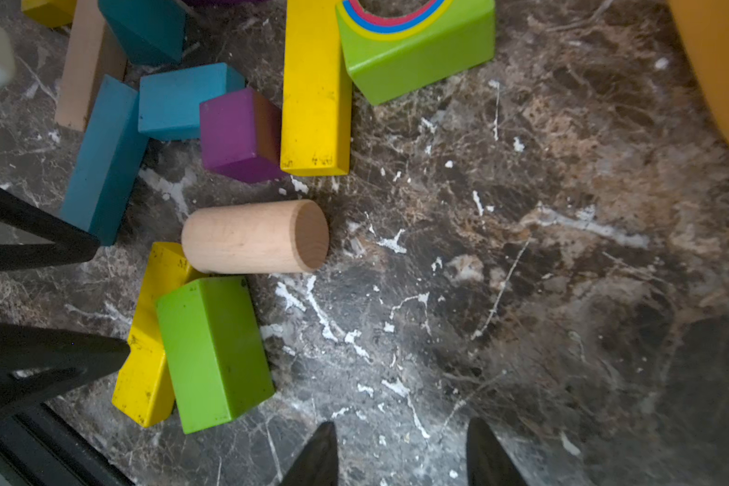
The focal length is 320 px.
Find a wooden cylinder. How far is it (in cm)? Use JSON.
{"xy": [258, 237], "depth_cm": 13.2}
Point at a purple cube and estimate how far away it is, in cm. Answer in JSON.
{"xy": [239, 118], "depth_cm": 13.7}
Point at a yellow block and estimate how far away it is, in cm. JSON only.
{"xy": [317, 81], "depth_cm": 14.3}
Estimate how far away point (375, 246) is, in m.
0.15
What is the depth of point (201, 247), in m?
0.14
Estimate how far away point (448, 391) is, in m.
0.14
